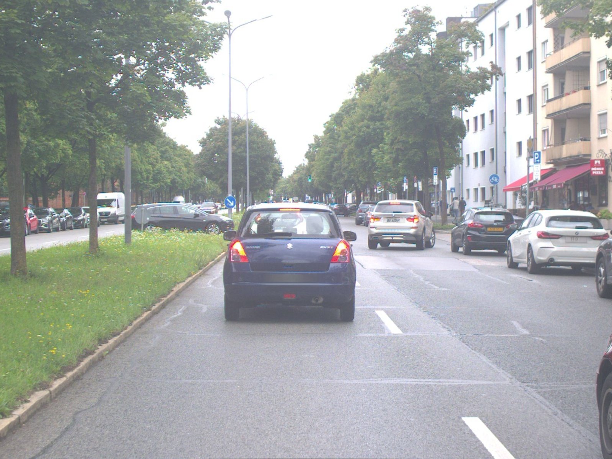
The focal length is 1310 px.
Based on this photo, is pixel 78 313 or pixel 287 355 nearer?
pixel 287 355

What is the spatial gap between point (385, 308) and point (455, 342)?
464cm

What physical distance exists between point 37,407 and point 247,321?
23.8ft

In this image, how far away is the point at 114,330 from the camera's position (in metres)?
13.4

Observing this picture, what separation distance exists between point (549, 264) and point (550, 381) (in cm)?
1778

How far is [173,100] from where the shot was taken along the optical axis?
28412mm

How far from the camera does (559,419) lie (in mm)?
9381

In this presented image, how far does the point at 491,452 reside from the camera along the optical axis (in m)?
8.07

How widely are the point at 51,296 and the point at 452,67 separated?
56153 mm

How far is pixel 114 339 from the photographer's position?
13.1 metres

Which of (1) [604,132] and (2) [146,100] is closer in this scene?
(2) [146,100]

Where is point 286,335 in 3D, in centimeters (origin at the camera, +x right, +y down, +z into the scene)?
(-23, 121, 1514)

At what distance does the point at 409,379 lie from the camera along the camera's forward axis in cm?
1141

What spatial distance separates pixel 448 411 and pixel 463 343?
16.3 ft

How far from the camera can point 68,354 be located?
11188 mm

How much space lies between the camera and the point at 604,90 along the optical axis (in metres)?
69.6

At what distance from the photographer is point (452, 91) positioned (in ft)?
229

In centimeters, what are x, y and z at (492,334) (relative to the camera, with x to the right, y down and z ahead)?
(219, 123, 1544)

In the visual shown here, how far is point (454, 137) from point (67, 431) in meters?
70.2

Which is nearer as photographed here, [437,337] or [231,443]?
[231,443]

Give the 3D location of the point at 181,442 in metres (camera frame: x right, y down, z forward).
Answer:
(-0.79, 1.35, 8.36)

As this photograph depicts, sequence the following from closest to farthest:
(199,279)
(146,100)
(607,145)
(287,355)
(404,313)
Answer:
(287,355) → (404,313) → (199,279) → (146,100) → (607,145)

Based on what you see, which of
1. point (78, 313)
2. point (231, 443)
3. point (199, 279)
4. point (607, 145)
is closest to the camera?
point (231, 443)
